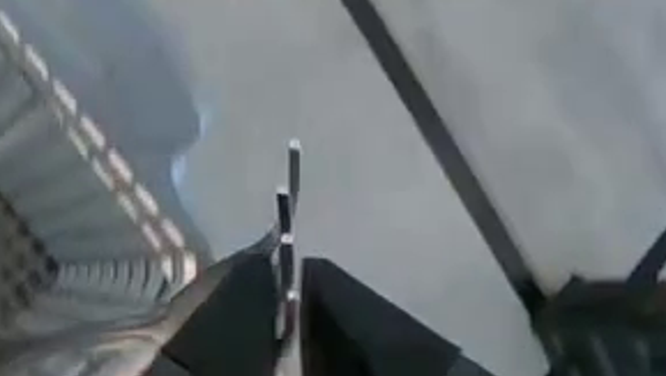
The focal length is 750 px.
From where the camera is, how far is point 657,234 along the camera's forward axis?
87.66 inches

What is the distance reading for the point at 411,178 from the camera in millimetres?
1725

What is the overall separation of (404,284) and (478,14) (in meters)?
0.709

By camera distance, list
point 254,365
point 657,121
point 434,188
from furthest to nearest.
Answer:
point 657,121
point 434,188
point 254,365

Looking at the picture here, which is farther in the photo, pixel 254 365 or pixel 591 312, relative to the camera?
pixel 591 312

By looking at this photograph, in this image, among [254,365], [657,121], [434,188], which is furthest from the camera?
[657,121]

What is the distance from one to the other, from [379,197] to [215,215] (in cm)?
40.2

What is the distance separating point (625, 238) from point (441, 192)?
0.657 meters

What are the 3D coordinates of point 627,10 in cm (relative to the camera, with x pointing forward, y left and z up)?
(227.1, -83.3, 51.1)

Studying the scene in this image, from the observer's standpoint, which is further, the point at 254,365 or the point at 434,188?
the point at 434,188

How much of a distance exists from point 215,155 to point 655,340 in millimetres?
960

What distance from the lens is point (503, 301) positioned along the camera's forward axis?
6.057ft

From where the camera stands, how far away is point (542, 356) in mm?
1901

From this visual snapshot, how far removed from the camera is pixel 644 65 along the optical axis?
228.3 centimetres

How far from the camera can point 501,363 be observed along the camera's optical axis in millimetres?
1815

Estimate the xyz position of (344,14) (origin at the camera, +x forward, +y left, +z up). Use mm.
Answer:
(1669, -20, 382)

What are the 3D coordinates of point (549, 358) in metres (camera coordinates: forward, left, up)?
(1.876, -0.502, -0.403)

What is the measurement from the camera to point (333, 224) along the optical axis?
1585 mm

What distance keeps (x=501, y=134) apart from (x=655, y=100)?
0.655m

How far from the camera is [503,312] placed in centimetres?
184.1

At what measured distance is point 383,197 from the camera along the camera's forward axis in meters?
1.674

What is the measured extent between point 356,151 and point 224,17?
403 millimetres
